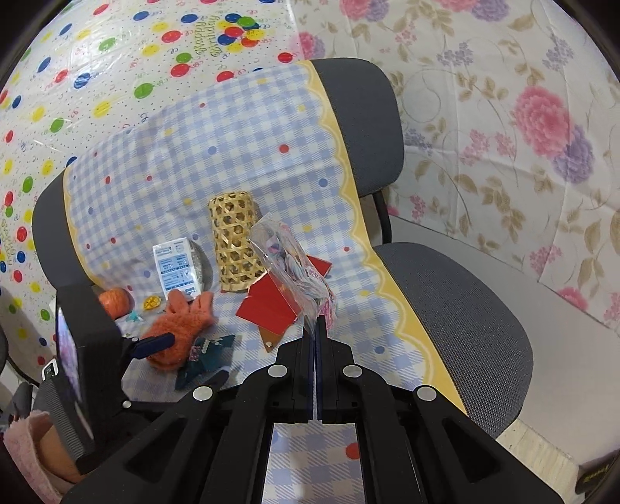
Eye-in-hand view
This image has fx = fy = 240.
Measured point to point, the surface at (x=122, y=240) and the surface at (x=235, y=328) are 29.2 centimetres apart.
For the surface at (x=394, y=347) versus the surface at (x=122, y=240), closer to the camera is the surface at (x=394, y=347).
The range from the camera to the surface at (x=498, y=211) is 33.0 centimetres.
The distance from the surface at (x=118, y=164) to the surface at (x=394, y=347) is 51.6 centimetres.
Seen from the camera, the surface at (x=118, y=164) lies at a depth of 29.7 centimetres.
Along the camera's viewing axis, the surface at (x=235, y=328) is 28.9 centimetres out.
